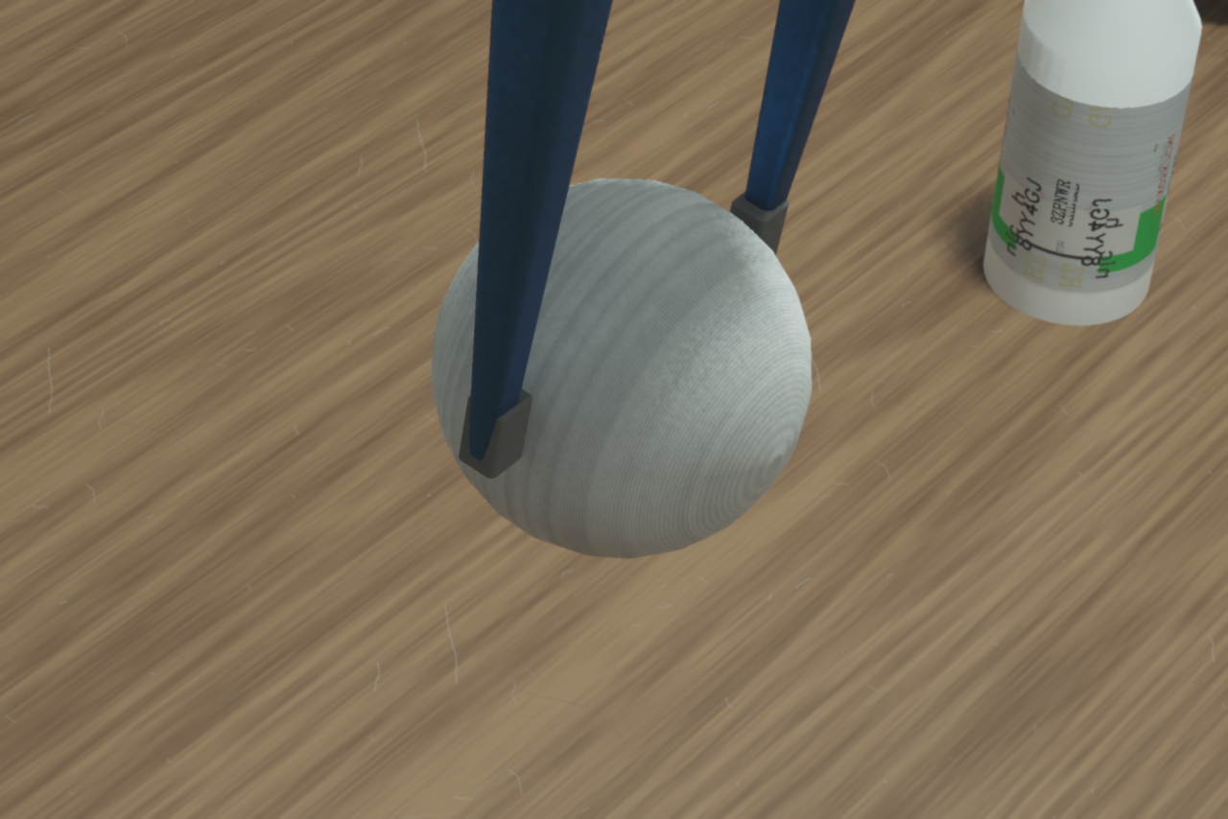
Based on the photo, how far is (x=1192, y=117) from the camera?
111.0 cm

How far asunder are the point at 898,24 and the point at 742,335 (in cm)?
68.5

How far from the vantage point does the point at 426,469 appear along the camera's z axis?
37.21 inches

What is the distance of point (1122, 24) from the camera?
36.97 inches

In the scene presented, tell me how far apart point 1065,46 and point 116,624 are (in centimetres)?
35.5

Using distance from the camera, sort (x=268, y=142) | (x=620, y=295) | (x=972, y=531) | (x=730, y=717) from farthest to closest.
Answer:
(x=268, y=142), (x=972, y=531), (x=730, y=717), (x=620, y=295)

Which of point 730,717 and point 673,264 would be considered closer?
point 673,264

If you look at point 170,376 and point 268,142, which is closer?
point 170,376

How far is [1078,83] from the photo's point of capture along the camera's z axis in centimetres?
95.0

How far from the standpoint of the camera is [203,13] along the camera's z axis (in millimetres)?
1137

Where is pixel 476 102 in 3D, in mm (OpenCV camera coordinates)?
(-52, -116, 1100)

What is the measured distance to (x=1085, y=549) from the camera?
0.929m

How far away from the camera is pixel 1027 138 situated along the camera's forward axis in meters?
0.977

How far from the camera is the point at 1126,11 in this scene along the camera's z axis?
3.078 ft

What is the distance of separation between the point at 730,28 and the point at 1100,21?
23.3 cm

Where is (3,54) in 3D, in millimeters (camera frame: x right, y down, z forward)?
(-233, -135, 1111)

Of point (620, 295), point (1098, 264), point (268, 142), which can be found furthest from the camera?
point (268, 142)

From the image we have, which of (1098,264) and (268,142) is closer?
(1098,264)

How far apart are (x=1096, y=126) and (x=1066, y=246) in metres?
0.051

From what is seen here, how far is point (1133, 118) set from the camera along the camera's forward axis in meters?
0.956

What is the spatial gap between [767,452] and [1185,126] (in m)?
0.650

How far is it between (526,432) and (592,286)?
27mm

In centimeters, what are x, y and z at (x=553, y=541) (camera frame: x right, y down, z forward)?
(-1.1, 2.3, 50.5)
